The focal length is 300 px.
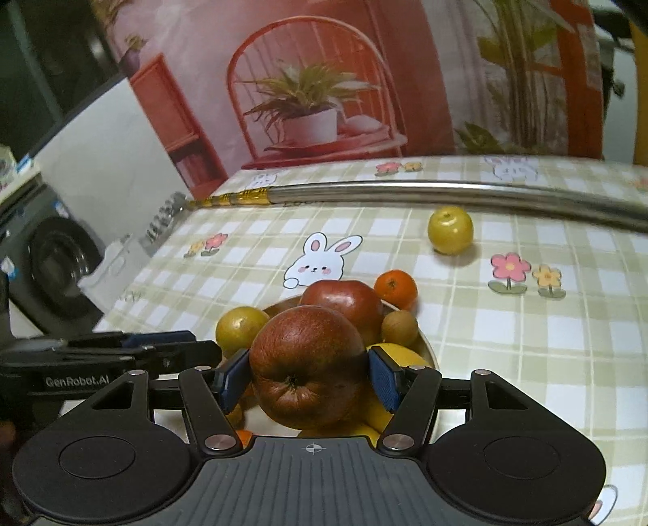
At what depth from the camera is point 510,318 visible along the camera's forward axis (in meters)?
0.216

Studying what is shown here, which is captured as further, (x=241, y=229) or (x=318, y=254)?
(x=241, y=229)

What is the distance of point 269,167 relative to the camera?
2.704 feet

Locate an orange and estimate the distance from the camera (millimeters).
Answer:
(396, 288), 250 millimeters

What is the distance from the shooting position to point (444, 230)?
27.1cm

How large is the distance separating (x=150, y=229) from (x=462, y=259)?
0.725 meters

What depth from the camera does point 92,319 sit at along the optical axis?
1.149m

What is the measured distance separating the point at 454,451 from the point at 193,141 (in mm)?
984

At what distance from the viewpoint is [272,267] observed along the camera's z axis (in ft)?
1.240

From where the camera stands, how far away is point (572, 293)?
0.656 feet

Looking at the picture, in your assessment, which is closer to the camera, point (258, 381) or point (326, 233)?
point (258, 381)

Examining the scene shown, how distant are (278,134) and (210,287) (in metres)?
0.526

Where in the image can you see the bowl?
(429, 350)

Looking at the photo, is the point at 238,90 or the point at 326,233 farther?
the point at 238,90

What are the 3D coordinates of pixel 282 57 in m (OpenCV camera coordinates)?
(-0.070, -0.524, 0.557)

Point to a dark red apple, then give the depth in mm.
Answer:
[309,364], 120 mm

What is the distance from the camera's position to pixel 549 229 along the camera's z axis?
0.841ft

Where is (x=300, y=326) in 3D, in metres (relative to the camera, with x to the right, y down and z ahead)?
(-0.005, 0.018, 0.127)

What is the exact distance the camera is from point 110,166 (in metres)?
1.140

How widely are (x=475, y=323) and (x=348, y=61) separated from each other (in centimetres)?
60.3

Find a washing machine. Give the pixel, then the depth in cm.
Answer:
(53, 263), 107.9 cm
